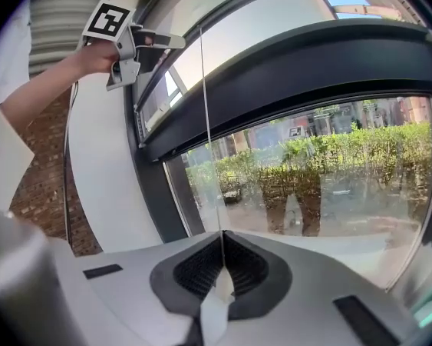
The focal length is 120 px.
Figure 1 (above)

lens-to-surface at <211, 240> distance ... 91 mm
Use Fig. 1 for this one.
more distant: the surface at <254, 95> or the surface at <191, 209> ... the surface at <191, 209>
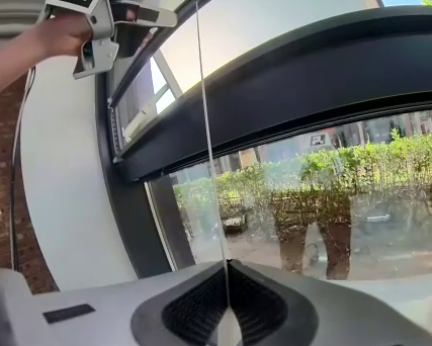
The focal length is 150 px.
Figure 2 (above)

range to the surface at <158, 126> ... 264 mm
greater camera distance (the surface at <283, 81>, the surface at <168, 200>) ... the surface at <168, 200>
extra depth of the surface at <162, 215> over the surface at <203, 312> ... 465 mm
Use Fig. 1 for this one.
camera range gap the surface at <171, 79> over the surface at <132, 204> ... 117 mm
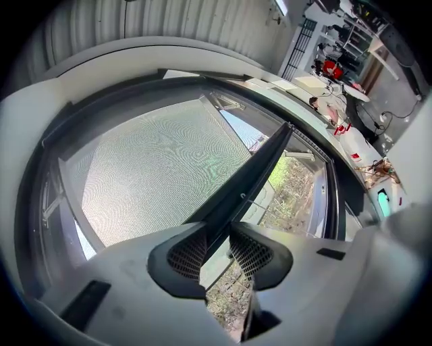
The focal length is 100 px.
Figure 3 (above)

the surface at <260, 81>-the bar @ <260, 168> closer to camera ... the bar @ <260, 168>
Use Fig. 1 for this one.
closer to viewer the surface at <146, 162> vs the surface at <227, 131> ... the surface at <227, 131>
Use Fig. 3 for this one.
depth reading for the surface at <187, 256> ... 66 mm
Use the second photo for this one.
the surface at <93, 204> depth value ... 399 mm
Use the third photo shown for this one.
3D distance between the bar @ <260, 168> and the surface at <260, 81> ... 2382 mm
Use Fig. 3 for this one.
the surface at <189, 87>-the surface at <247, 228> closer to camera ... the surface at <247, 228>
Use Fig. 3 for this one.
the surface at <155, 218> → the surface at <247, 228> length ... 361 mm
